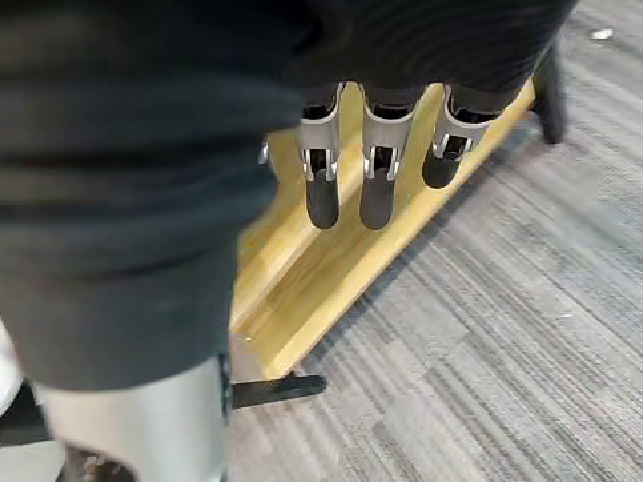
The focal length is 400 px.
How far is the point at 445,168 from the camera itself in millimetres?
159

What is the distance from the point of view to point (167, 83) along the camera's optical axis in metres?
0.043

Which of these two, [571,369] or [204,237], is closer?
[204,237]

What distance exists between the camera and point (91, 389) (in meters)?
0.053

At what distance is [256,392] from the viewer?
0.545 metres

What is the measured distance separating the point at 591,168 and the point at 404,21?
566 mm

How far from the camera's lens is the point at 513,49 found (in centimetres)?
6.7

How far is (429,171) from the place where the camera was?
169 millimetres

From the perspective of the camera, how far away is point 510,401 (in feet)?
1.664

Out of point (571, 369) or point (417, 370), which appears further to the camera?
point (417, 370)

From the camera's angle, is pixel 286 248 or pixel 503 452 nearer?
pixel 286 248

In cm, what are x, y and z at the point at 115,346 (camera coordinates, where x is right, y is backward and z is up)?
(-2.5, -5.2, -1.3)

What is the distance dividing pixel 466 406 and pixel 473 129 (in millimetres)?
511

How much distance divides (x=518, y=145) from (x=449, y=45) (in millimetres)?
573

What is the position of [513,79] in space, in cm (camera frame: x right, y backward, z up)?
(3.8, -7.6, 3.2)

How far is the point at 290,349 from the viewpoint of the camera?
58.8 cm

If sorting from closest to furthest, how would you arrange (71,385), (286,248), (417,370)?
(71,385) < (286,248) < (417,370)

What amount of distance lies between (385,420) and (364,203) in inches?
20.43

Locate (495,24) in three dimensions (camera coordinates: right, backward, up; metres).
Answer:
(0.027, -0.060, 0.033)

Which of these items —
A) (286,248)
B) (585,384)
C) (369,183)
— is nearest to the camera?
(369,183)

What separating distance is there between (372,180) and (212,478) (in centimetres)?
11.6

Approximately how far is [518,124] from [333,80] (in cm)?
59.0

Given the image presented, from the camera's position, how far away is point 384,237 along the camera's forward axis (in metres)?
0.542
